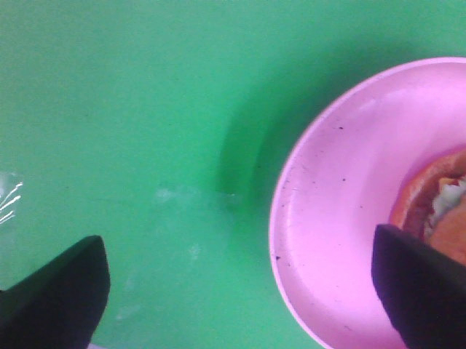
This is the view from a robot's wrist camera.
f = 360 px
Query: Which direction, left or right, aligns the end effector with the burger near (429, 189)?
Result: right
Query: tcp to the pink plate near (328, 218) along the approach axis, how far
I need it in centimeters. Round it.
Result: 11 centimeters
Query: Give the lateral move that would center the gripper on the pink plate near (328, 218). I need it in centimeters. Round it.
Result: right by 7 centimeters
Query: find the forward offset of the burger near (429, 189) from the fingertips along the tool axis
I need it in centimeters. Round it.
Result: 11 centimeters
